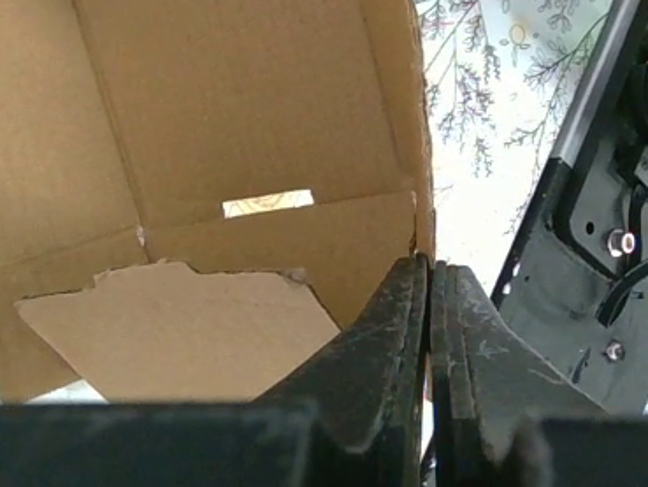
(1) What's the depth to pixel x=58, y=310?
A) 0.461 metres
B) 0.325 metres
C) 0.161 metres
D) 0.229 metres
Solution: D
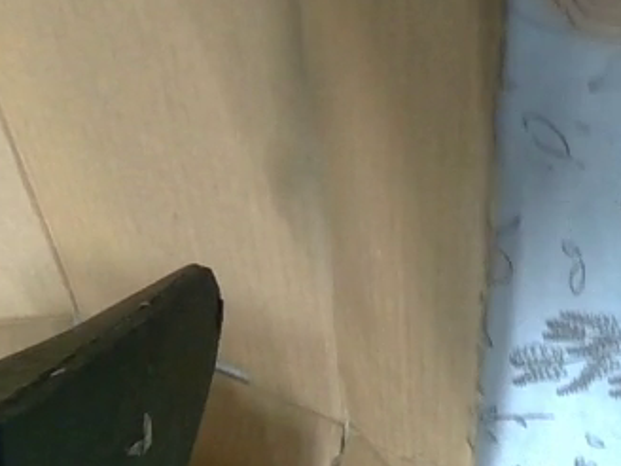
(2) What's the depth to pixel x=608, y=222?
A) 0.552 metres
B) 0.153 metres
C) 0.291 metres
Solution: B
